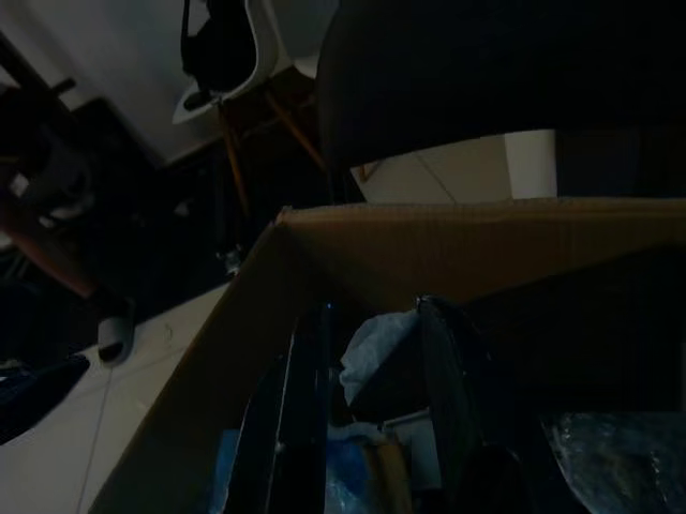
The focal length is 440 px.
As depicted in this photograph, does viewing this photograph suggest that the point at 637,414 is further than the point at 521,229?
No

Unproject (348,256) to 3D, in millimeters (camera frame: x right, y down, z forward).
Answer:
(7, 7, 404)

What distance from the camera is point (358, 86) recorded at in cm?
43.6

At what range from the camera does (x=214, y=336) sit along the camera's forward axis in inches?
14.28

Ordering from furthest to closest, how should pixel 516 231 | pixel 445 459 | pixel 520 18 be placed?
pixel 520 18, pixel 516 231, pixel 445 459

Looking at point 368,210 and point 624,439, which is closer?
point 624,439

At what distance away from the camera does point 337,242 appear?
0.396 meters

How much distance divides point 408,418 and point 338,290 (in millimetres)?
177

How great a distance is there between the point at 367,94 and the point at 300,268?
18.4 centimetres

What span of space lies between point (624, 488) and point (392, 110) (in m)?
0.347

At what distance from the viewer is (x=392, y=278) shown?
398mm

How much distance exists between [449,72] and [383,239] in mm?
164

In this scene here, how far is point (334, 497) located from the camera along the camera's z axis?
0.964 feet

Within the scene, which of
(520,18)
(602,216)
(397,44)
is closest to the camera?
(602,216)

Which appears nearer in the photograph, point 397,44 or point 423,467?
point 423,467

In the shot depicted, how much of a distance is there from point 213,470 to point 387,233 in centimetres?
23.9

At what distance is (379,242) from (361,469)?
171 mm

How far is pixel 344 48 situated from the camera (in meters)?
0.434

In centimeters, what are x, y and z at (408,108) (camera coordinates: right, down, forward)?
(6.4, -13.4, 41.9)

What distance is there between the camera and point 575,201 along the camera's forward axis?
0.899ft

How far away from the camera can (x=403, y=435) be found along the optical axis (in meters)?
0.303

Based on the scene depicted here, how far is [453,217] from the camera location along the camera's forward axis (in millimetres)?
314

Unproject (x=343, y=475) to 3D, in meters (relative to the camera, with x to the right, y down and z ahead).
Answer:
(0.002, 0.158, 0.304)
